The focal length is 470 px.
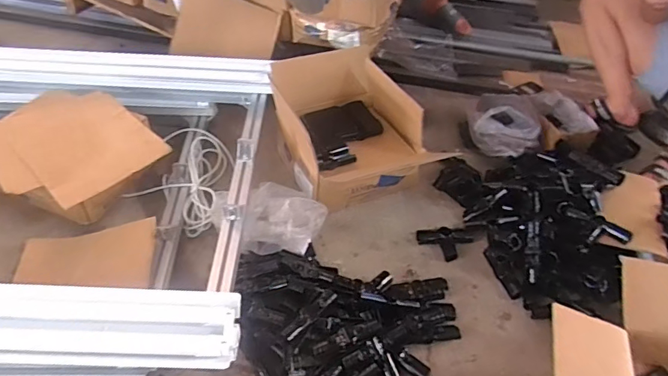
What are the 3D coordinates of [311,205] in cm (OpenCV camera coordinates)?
(-5.2, 3.8, 107.8)

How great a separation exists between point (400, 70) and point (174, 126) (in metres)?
0.815

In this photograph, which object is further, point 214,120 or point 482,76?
point 482,76

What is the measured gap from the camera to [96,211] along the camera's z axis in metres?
1.109

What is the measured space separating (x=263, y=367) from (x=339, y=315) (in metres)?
0.169

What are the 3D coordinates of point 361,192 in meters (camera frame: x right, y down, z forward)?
(0.069, 0.010, 1.157)

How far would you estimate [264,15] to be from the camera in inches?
56.78

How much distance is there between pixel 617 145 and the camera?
4.610 feet

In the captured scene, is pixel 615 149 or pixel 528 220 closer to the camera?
pixel 528 220

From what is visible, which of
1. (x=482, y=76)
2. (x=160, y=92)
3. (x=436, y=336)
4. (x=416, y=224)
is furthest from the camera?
(x=482, y=76)

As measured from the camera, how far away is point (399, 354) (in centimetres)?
89.0

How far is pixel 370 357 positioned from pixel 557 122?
1.094 meters

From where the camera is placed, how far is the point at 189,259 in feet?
3.410

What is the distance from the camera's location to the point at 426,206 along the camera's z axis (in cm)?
120.5

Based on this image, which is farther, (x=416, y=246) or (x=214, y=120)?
(x=214, y=120)

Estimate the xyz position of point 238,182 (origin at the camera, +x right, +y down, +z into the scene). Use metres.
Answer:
(-0.213, -0.012, 1.045)

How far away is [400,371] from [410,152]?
53.6 cm

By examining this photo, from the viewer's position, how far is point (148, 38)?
1.767 meters

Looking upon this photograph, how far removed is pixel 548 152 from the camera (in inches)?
45.75

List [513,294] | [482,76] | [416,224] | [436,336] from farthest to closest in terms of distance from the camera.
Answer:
[482,76] → [416,224] → [513,294] → [436,336]

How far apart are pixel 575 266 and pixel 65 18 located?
206.7 cm

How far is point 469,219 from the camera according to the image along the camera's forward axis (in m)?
1.160

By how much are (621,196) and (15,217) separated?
4.639 feet
